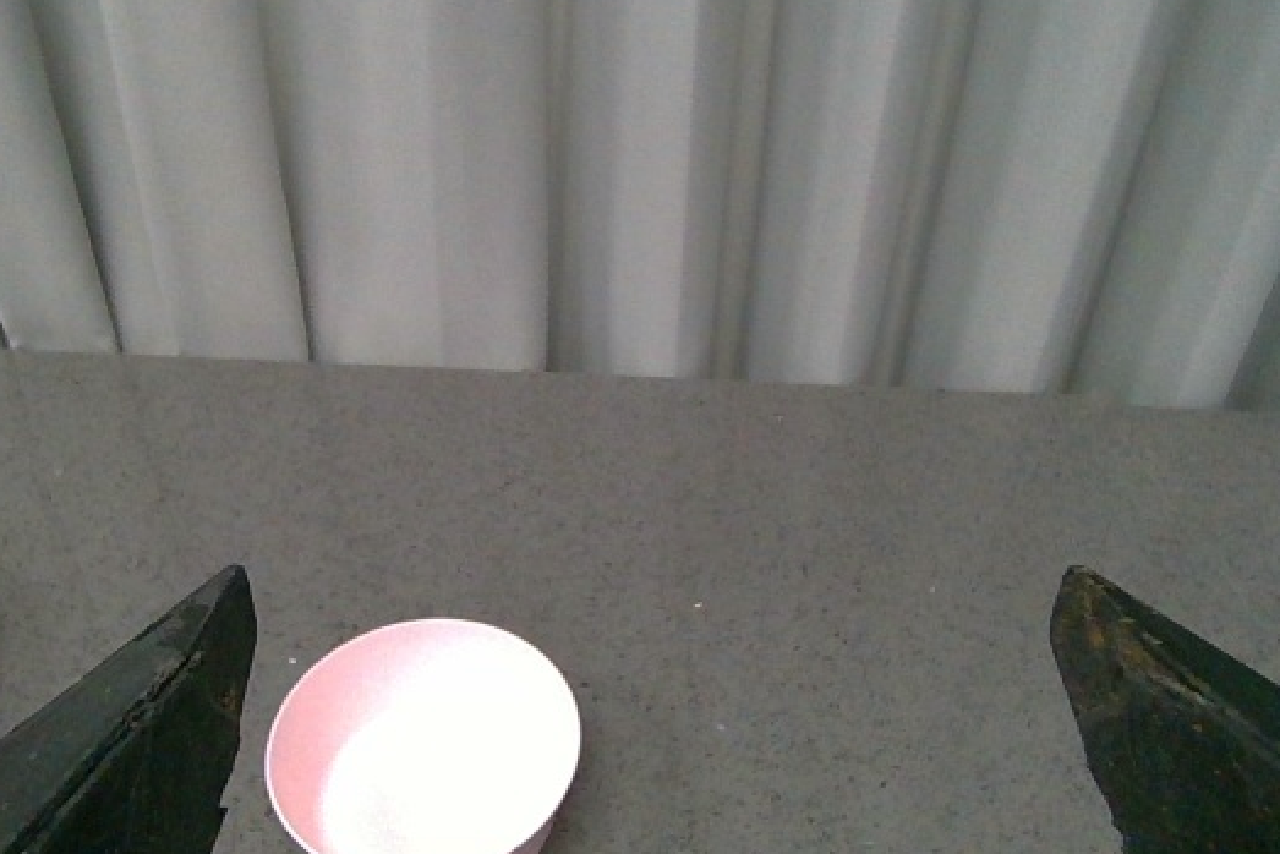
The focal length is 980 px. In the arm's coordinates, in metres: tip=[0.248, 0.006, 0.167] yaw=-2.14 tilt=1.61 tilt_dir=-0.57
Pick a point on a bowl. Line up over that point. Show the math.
Bowl: pixel (424, 764)
Spot straight below the gripper: below the image
Error right in the image ≈ -0.070 m
Error up in the image ≈ 0.219 m
Image right, in the arm's axes = (cos(yaw), sin(yaw)) = (cos(-2.14), sin(-2.14)) = (-0.539, -0.842)
Image up, in the arm's axes = (-sin(yaw), cos(yaw)) = (0.842, -0.539)
Move = error right · image right + error up · image up = -0.070 · (-0.539, -0.842) + 0.219 · (0.842, -0.539) = (0.222, -0.059) m
Goal = tip + move = (0.248, 0.006) + (0.222, -0.059) = (0.470, -0.053) m
Distance to move = √(0.222² + (-0.059)²) = 0.230 m
Lined up already (within 0.02 m)? 0.230 ≥ 0.02, so no
